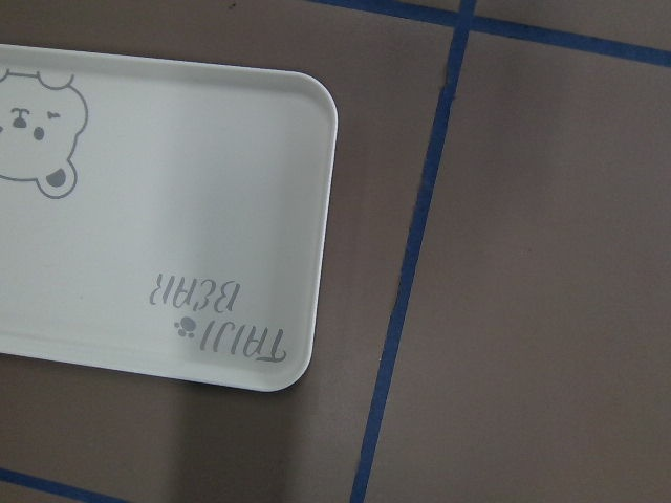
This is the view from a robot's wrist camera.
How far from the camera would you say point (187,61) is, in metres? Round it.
approximately 0.34 m
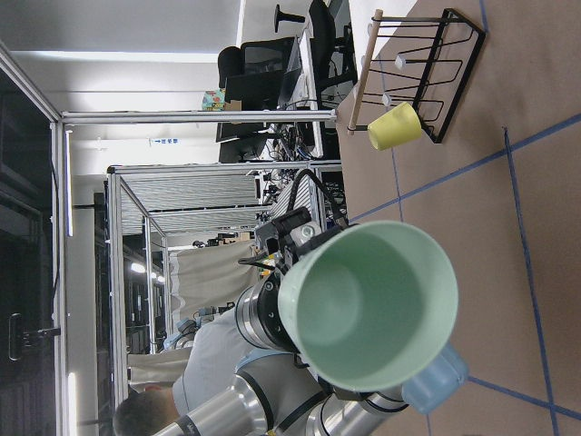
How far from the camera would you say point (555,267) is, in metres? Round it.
approximately 0.60 m
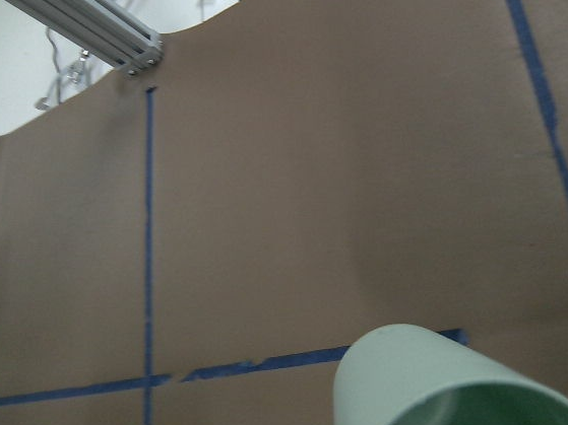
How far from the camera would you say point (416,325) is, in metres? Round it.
approximately 0.34 m
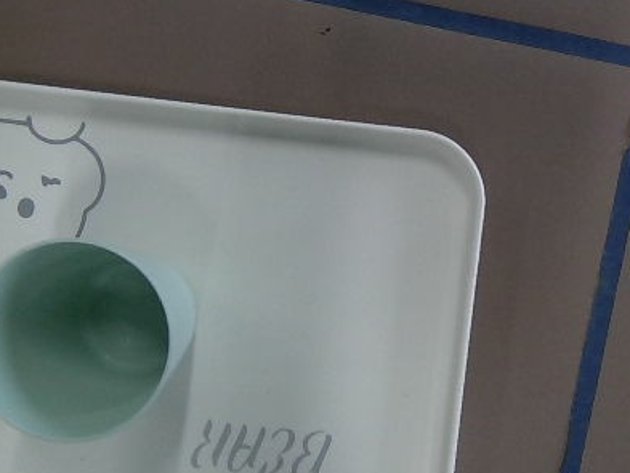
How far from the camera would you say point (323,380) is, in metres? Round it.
approximately 0.36 m
